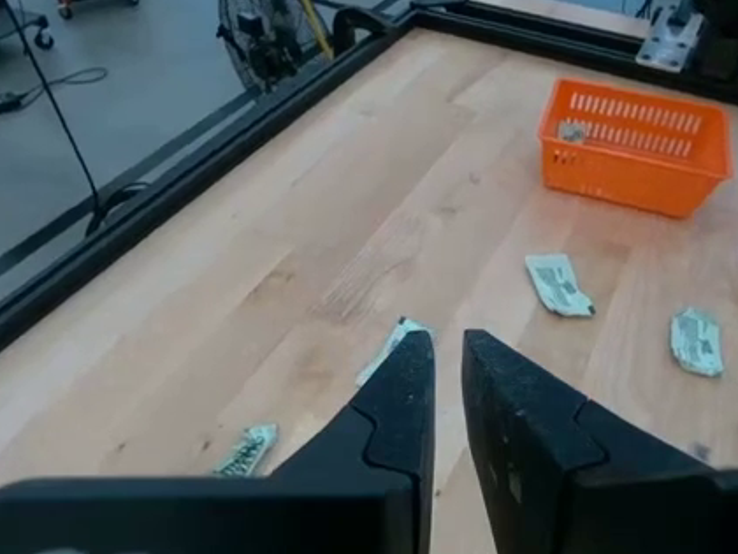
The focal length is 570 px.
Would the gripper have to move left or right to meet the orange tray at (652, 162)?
Right.
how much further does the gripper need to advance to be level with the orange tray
35.1cm.
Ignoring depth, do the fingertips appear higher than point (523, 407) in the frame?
Yes.
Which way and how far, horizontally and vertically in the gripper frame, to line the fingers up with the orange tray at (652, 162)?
Right 19.8cm, down 3.5cm.
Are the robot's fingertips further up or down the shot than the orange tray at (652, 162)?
Down.
